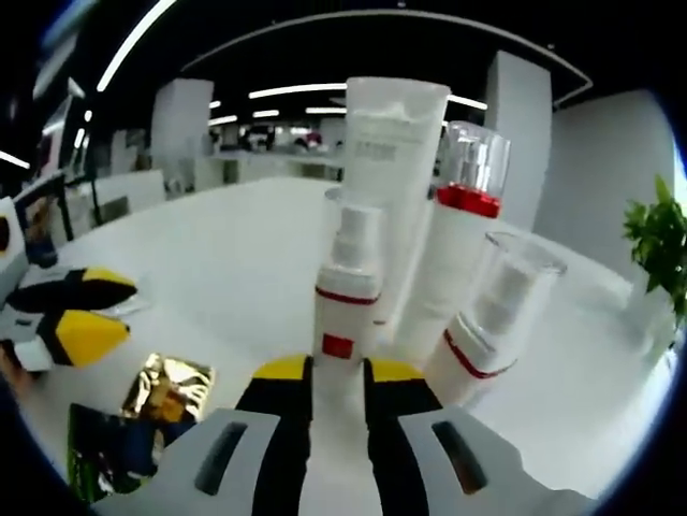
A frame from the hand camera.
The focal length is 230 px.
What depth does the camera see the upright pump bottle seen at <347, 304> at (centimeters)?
9.4 centimeters

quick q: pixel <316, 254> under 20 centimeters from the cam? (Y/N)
N

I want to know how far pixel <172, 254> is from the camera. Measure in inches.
10.5 inches

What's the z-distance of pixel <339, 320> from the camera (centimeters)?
9.8 centimeters

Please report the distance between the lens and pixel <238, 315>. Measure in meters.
0.187 meters

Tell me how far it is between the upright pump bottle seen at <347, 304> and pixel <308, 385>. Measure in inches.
1.5 inches

